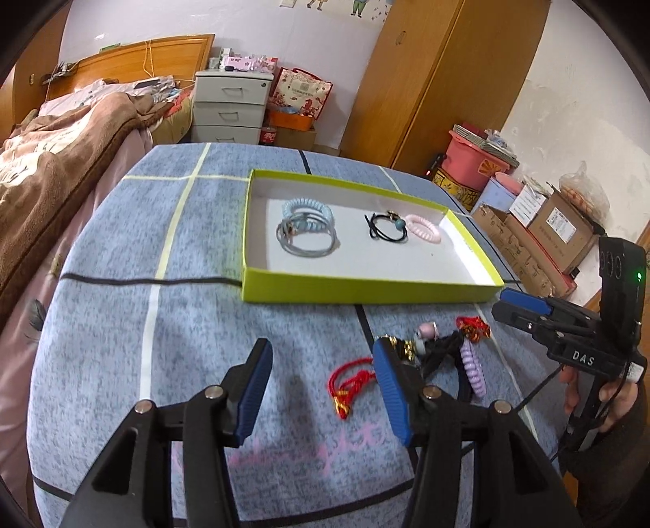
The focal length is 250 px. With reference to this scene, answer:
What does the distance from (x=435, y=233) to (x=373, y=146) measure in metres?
1.125

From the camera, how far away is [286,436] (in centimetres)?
12.0

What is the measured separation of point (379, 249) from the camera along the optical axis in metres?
0.256

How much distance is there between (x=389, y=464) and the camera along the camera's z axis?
116 mm

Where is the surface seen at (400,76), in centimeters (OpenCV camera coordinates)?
(40.1, -102.4, 90.6)

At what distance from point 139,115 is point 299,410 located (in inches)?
46.33

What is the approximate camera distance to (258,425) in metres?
0.120

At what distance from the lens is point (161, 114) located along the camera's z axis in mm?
718

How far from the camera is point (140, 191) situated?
21.8 centimetres

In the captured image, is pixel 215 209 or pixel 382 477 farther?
pixel 215 209

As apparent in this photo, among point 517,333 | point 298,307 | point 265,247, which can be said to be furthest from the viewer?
point 517,333

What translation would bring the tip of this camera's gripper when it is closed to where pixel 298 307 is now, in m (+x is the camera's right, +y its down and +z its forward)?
(-0.017, -0.014, 0.052)

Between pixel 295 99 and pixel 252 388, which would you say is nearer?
pixel 252 388

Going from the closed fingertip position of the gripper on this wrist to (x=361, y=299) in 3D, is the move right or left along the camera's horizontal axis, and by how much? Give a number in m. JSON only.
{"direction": "right", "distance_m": 0.031}

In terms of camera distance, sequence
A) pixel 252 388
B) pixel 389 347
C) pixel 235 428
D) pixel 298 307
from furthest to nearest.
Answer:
pixel 298 307 > pixel 389 347 > pixel 252 388 > pixel 235 428

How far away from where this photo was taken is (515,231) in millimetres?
760

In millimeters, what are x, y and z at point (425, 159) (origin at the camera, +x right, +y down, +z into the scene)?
(507, -585, 1047)

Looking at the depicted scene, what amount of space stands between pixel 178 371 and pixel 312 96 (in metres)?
1.667

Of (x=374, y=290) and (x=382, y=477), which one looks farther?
(x=374, y=290)

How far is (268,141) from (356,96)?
738mm

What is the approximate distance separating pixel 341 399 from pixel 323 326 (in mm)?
55

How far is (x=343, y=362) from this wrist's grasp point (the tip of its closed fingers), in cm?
4.1

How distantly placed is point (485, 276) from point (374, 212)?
165 millimetres

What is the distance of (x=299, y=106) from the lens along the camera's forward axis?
1308 mm

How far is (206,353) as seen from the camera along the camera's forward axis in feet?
0.456

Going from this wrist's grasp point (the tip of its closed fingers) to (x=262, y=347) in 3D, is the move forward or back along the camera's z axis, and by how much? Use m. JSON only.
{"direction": "back", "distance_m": 0.021}

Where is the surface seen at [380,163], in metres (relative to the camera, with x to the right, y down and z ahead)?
(0.301, -0.593, 1.152)
